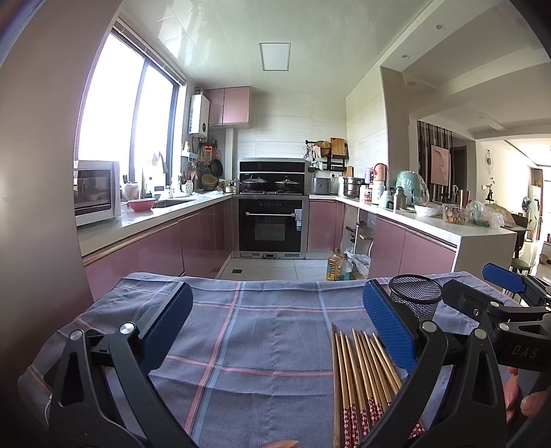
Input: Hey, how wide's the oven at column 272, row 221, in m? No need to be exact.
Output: 0.82 m
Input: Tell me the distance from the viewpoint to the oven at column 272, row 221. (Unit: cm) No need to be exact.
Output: 251 cm
